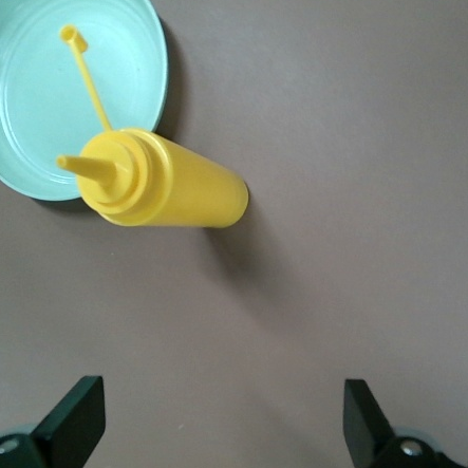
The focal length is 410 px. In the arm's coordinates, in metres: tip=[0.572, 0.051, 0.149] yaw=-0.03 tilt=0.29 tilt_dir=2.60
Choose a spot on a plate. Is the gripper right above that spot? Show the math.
Plate: pixel (27, 108)
Going straight down, the gripper lands at: (290, 321)
Error right in the picture ≈ -0.236 m
Error up in the picture ≈ 0.185 m
Picture right, in the arm's axes = (cos(yaw), sin(yaw)) = (cos(-0.03), sin(-0.03)) = (1.000, -0.030)
Picture up, in the arm's axes = (-sin(yaw), cos(yaw)) = (0.030, 1.000)
Move = error right · picture right + error up · picture up = -0.236 · (1.000, -0.030) + 0.185 · (0.030, 1.000) = (-0.230, 0.192) m
Goal = tip + move = (0.572, 0.051) + (-0.230, 0.192) = (0.342, 0.243) m
Length of the move = √((-0.230)² + 0.192²) = 0.300 m
Lined up (within 0.02 m)? 0.300 ≥ 0.02, so no
